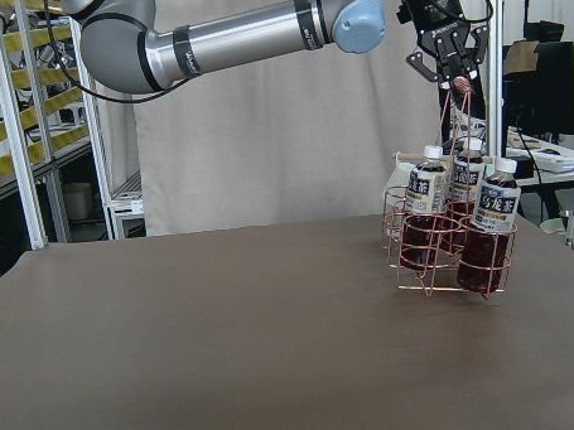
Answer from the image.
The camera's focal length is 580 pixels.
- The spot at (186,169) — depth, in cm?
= 206.2
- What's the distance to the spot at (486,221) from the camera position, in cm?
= 90.0
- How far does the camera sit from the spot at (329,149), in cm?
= 206.2
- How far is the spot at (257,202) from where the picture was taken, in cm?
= 209.3
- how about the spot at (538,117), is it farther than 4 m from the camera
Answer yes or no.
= No.
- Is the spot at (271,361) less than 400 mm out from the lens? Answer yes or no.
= No.
